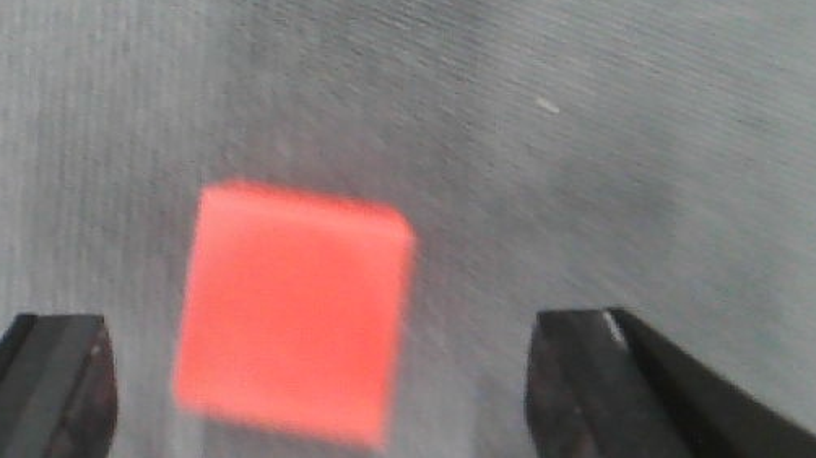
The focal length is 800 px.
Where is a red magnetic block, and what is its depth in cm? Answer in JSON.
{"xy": [299, 276], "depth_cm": 12.3}
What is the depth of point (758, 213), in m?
0.153
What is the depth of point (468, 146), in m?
0.156
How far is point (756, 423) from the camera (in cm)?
8.2
